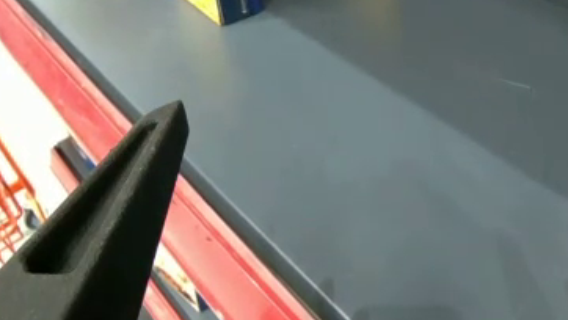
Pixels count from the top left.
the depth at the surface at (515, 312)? 21.0 centimetres
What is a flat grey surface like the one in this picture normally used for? It is normally used for setting things down on.
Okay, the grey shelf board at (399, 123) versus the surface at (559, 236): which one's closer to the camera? the surface at (559, 236)
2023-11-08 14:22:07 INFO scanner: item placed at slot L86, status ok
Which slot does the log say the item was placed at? The item was placed at slot L86.
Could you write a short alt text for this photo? A black gripper finger reaches over the edge of a flat surface, with a small box partly visible at the top.
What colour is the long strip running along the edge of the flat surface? The long strip is red.
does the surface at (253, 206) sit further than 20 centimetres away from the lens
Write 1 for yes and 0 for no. 1
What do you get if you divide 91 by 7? 13
